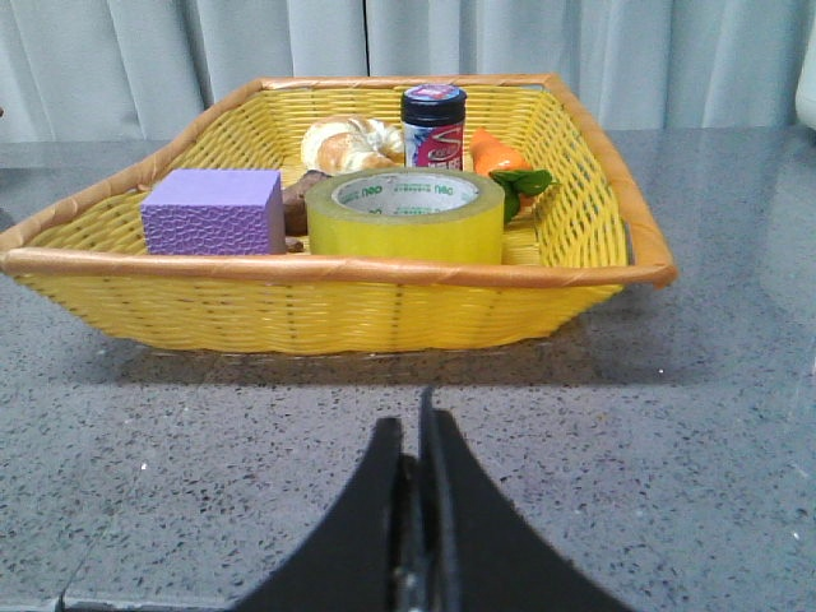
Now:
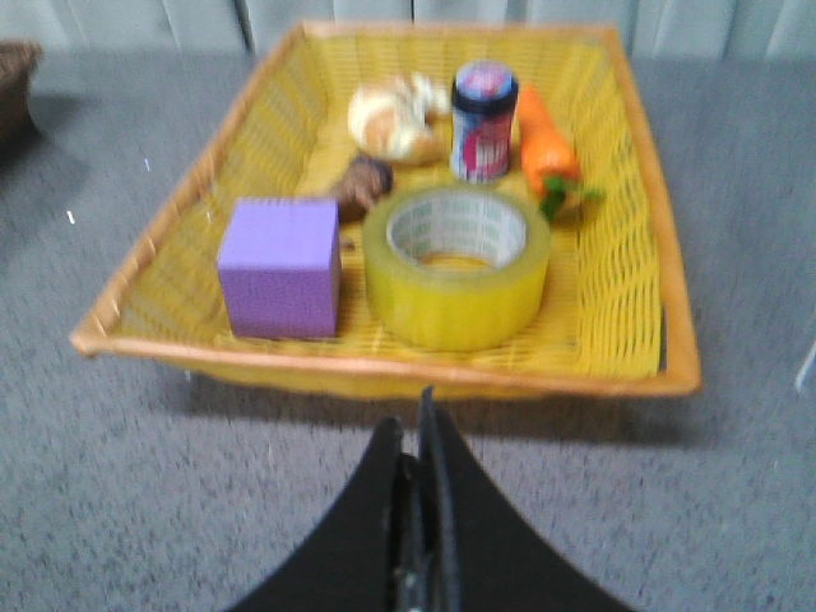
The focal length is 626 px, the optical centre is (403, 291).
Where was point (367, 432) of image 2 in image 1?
[305, 388]
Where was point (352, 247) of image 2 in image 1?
[301, 247]
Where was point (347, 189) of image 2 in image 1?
[296, 191]
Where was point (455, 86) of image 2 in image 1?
[405, 98]
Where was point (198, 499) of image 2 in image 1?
[89, 454]
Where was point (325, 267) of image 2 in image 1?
[262, 208]
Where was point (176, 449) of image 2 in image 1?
[72, 412]
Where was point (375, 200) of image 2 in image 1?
hidden
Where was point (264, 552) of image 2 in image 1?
[163, 499]
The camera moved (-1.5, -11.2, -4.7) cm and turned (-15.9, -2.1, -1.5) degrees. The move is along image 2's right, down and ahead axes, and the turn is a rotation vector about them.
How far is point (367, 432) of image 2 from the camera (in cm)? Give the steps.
Same point in image 1: (305, 388)
Lens distortion: small
Without the rotation = (305, 388) rotated by (15.9, 2.1, 1.5) degrees = (329, 211)
Disparity in y = 211 - 432 = -221 px
Pixels from centre = 211 - 291 = -80 px
Depth = (focal length × move down - pixels from centre × move ahead) / disparity = (626 × (-11.2) - (-80) × (-4.7)) / (-221) = (-7011.2 - 376) / (-221) = -7387.2 / (-221) = 33.4 cm
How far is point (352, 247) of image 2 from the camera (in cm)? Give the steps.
Same point in image 1: (301, 247)
Lens distortion: small
Without the rotation = (301, 247) rotated by (15.9, 2.1, 1.5) degrees = (323, 62)
Disparity in y = 62 - 247 = -185 px
Pixels from centre = 62 - 291 = -229 px
Depth = (focal length × move down - pixels from centre × move ahead) / disparity = (626 × (-11.2) - (-229) × (-4.7)) / (-185) = (-7011.2 - 1076.3) / (-185) = -8087.5 / (-185) = 43.7 cm
